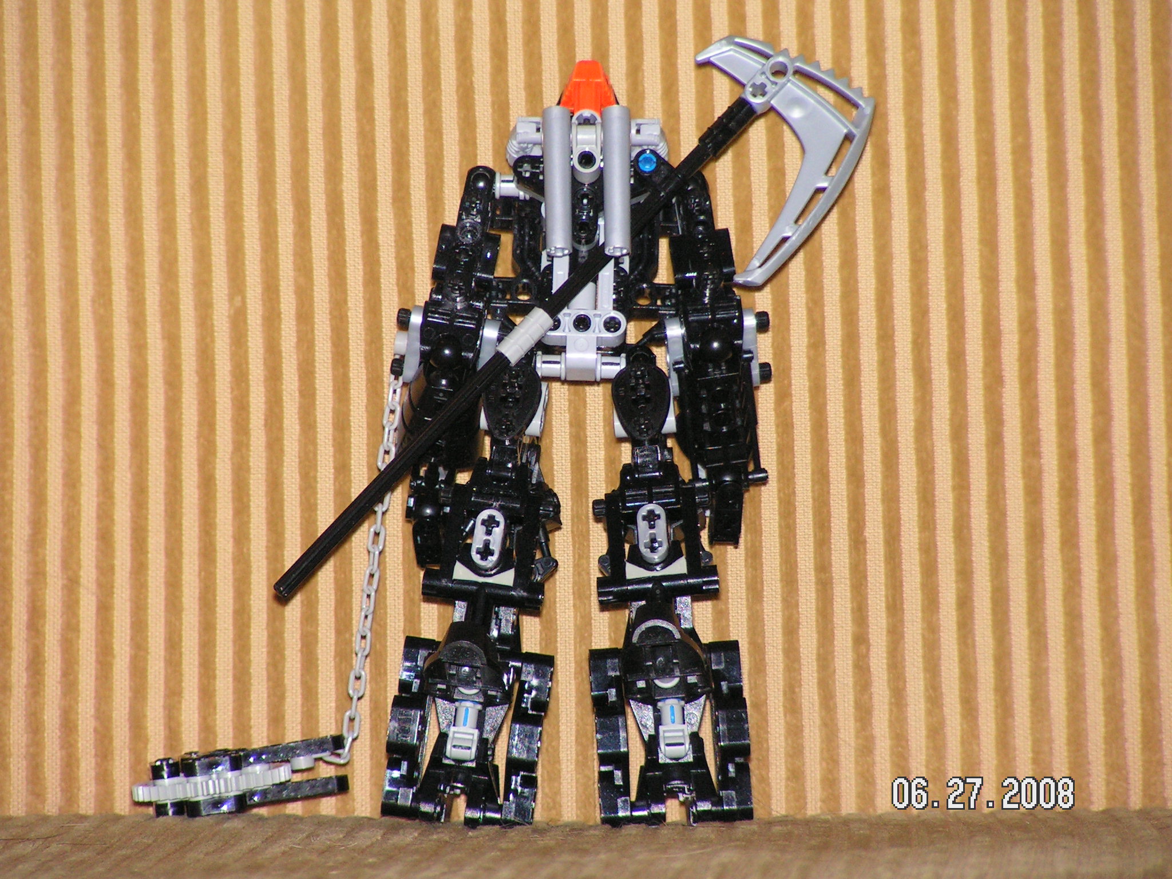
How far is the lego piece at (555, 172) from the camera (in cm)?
204.0
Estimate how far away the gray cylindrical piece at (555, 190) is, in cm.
204.0
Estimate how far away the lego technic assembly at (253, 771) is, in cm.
202.0
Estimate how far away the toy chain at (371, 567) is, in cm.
203.0
